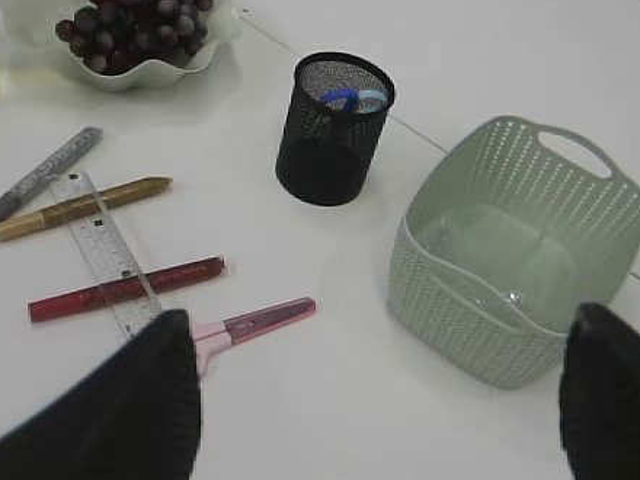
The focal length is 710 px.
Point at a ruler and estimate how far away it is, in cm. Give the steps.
Location: (106, 252)
Endpoints: (85, 261), (125, 240)
Apparent size = √((125 − 85)² + (261 − 240)²) = 45 px
Physical size ≈ 3.1 cm
Distance from the camera = focal length × physical size ÷ apparent size = 710 × 3.1 ÷ 45 = 48.9 cm
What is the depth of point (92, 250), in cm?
49.4
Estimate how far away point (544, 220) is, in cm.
64.4
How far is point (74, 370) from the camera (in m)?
0.45
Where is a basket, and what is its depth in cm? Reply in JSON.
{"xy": [514, 237], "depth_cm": 63.6}
